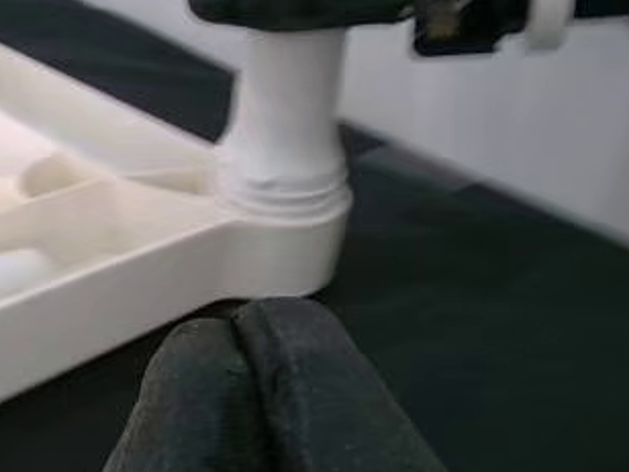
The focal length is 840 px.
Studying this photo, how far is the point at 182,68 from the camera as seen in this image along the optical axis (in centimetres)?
55.7

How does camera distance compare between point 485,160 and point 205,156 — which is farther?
point 485,160

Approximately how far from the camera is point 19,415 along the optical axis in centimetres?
24.7

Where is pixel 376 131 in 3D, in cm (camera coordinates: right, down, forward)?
(3.6, -6.2, 50.9)

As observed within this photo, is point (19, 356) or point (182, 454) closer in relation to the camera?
point (182, 454)

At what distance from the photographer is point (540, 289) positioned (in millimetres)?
373

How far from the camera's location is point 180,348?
0.083 metres

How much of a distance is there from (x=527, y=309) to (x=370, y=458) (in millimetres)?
300

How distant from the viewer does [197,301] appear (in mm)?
297

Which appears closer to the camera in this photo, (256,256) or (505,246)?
(256,256)

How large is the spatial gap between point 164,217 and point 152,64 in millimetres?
276

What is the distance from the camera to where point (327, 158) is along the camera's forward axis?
0.299m

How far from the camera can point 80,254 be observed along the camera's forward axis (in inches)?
11.73

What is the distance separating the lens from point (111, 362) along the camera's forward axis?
0.278 m

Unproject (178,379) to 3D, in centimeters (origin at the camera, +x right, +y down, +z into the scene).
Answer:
(-1.3, 1.3, 7.6)

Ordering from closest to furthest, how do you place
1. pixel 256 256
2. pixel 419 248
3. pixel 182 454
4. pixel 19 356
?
pixel 182 454, pixel 19 356, pixel 256 256, pixel 419 248

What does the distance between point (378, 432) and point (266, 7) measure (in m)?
0.199

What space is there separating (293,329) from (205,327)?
10mm

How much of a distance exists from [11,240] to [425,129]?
0.278 m

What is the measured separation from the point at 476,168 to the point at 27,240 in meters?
0.276

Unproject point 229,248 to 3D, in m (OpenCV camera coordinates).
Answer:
(-0.031, 0.004, 0.299)

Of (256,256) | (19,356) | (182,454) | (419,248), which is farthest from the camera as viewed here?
(419,248)

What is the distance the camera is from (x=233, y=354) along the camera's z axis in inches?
3.19
